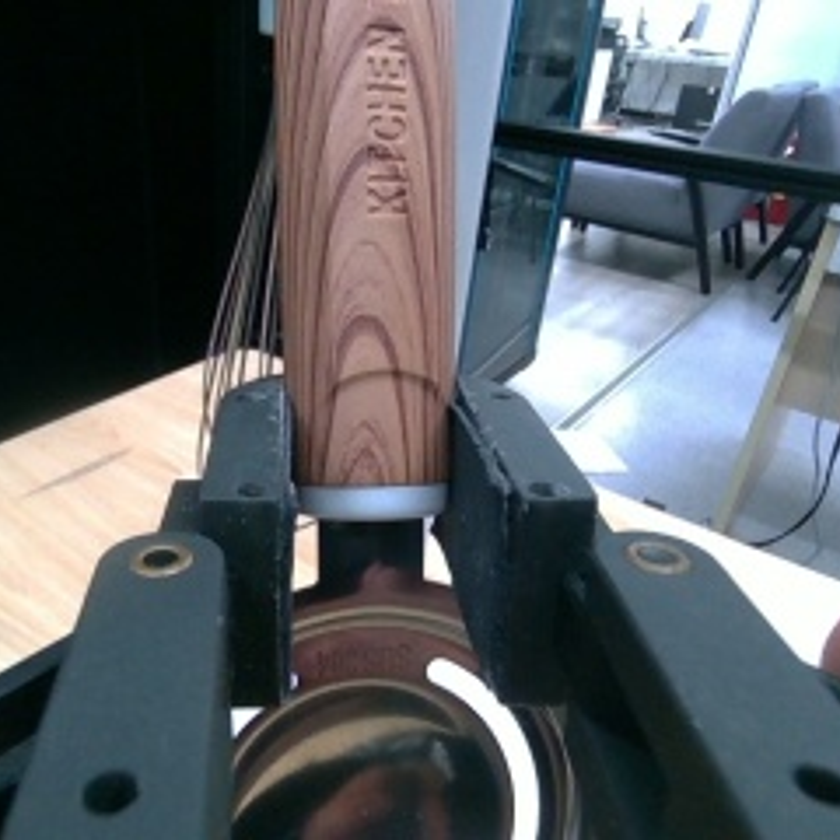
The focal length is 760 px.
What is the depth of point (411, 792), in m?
0.083
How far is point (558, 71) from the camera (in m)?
1.763
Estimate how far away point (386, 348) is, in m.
0.096
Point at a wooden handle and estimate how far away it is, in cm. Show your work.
Pixel: (365, 50)
Edges: (281, 253), (453, 253)
Size in pixels = 453 - 281 = 172 px
Physical size ≈ 2.2 cm
Depth = focal length · physical size / size in pixels = 760 · 2.2 / 172 = 9.7 cm
